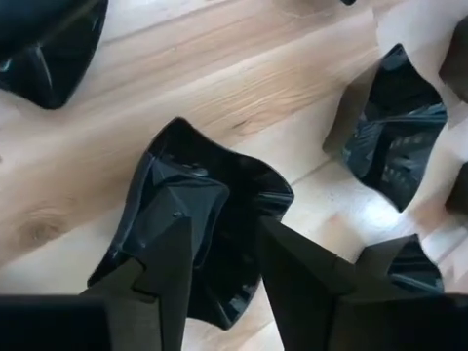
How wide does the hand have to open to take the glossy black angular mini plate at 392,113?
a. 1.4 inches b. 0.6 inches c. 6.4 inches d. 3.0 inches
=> d. 3.0 inches
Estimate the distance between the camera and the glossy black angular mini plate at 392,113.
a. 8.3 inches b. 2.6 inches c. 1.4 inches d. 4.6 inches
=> a. 8.3 inches
